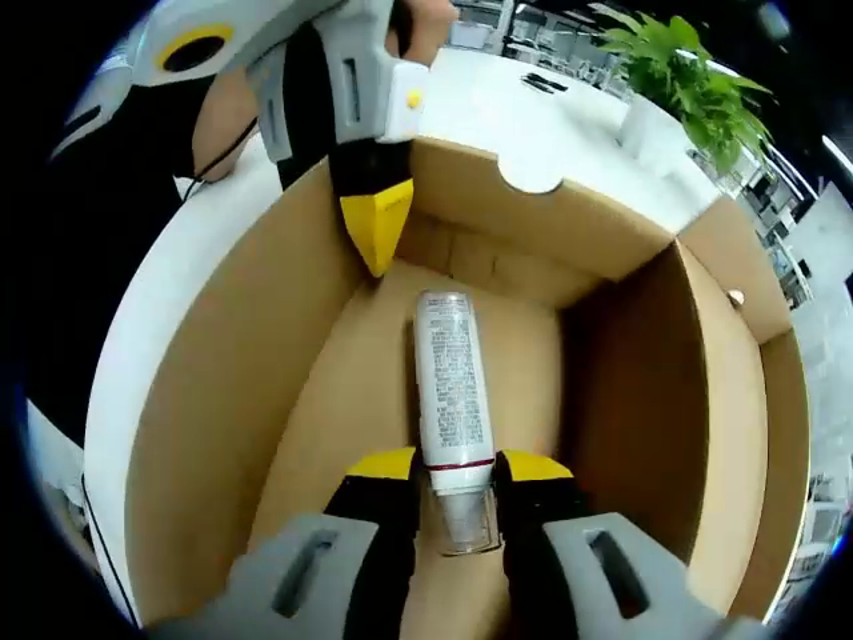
Pushing the white pot at pixel <644, 136> from its right side in the image, would it travel toward the middle or the edge of the photo?
=> the middle
If the robot turned its wrist camera as little as possible so that the white pot at pixel <644, 136> ended up dead centre, would it turn right or left?
=> right
